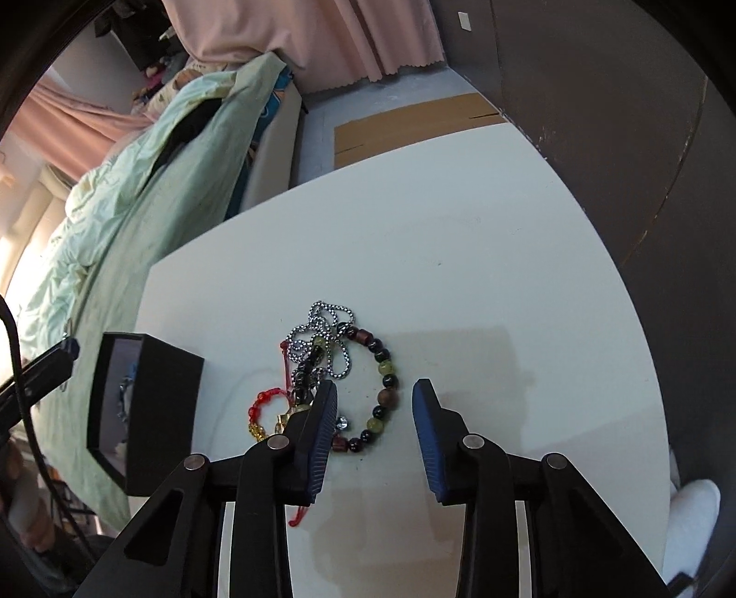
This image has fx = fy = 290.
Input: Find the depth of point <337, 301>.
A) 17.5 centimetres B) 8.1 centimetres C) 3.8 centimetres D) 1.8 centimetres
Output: A
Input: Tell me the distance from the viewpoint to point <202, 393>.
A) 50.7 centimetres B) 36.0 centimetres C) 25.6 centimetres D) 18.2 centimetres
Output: D
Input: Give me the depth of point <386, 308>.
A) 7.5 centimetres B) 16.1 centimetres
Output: B
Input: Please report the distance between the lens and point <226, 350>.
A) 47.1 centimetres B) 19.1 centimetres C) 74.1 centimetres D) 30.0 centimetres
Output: B
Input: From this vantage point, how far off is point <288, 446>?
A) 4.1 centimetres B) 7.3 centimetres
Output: B
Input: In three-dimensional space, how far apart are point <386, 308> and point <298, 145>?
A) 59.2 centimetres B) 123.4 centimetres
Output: B
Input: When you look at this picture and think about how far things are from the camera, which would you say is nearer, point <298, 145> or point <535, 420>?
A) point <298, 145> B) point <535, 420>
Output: B
